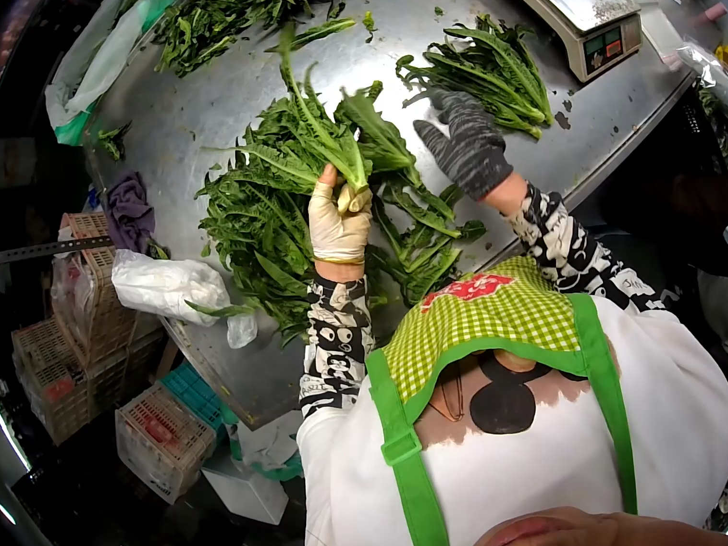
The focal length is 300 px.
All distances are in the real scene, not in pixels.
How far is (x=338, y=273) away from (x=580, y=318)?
26.8 centimetres

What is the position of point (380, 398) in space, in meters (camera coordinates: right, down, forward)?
(0.014, 0.108, 0.239)

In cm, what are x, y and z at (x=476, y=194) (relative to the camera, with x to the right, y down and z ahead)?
(12.3, -8.6, 30.1)

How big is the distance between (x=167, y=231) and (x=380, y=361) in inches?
21.98

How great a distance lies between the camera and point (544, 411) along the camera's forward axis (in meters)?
0.161

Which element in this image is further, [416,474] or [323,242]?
[323,242]

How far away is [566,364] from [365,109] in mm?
439

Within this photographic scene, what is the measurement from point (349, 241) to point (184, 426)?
4.377 ft

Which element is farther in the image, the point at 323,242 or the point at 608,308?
the point at 323,242

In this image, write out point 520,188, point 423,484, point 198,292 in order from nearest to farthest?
1. point 423,484
2. point 520,188
3. point 198,292

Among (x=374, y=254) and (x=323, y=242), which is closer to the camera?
(x=323, y=242)

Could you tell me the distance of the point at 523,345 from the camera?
191 mm

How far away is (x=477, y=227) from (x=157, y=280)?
61.2 centimetres

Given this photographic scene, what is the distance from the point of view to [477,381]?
0.215 metres

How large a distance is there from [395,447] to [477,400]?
0.072 meters

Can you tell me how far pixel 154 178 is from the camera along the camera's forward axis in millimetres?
536

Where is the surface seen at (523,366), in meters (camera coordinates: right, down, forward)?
(0.126, 0.074, 0.200)

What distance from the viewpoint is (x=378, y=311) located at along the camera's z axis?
508 mm

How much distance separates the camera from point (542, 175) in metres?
0.425

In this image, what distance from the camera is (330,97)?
45.4 centimetres

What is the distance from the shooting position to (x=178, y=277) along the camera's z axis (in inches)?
19.09

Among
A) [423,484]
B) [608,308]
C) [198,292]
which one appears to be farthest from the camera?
[198,292]

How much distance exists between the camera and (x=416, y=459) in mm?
179
